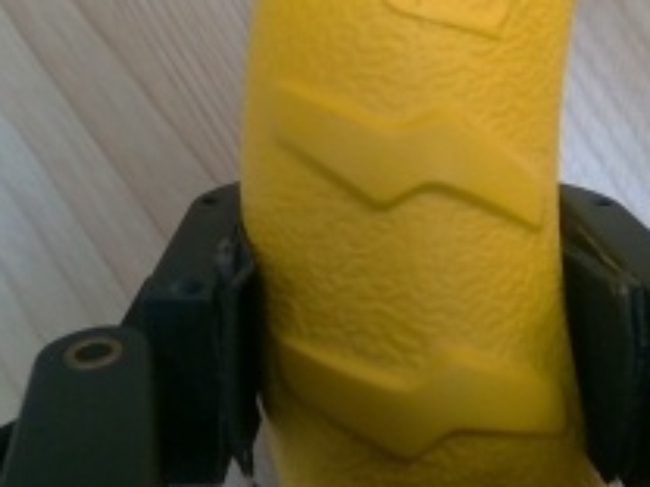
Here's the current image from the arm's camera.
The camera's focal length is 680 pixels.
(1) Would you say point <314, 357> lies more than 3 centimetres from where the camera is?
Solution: yes
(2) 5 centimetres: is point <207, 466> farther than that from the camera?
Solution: yes
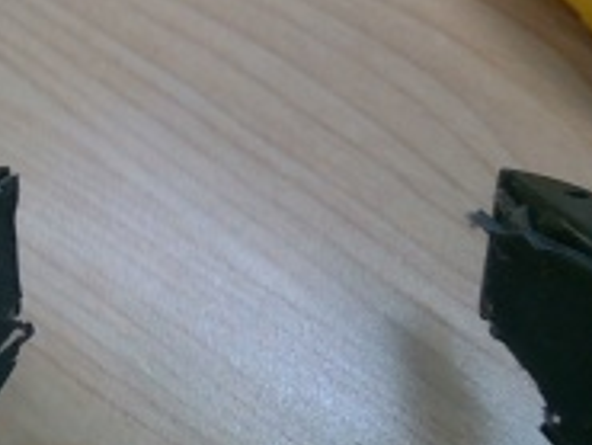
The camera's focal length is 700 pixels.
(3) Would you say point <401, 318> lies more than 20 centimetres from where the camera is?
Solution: no
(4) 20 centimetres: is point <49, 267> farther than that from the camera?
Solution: no
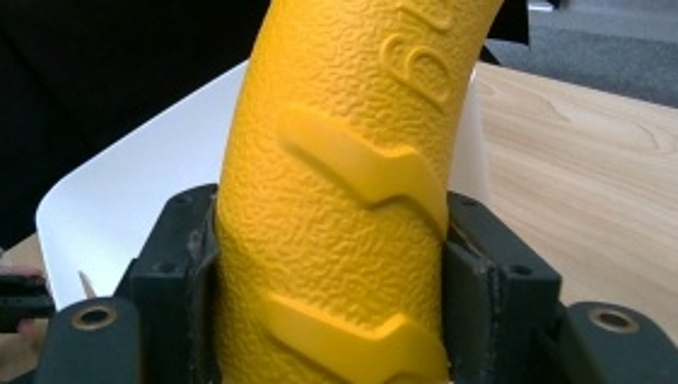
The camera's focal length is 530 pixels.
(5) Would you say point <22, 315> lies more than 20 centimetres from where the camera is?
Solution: yes
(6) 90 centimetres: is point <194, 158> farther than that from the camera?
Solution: no
